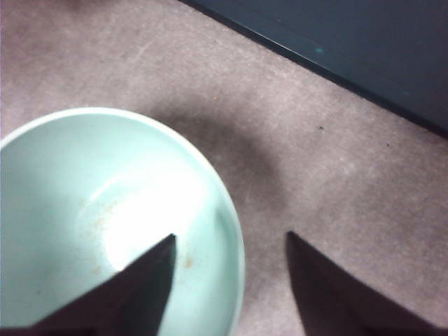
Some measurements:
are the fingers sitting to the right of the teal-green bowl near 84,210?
yes
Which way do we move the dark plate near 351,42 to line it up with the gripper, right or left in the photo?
left
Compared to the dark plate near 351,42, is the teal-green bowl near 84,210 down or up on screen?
down
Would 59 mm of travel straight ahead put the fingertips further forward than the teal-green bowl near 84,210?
yes
